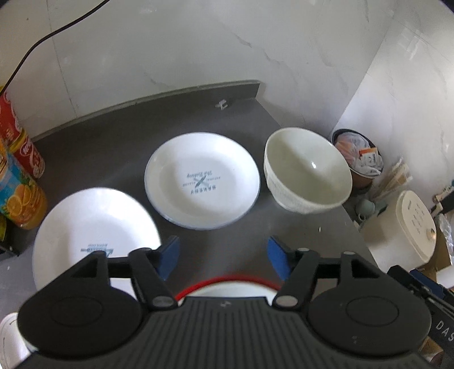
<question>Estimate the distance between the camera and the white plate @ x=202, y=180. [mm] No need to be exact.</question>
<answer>340 mm</answer>
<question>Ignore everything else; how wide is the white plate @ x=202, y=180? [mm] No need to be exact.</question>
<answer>172 mm</answer>
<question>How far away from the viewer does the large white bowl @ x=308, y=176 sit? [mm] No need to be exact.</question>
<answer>374 mm</answer>
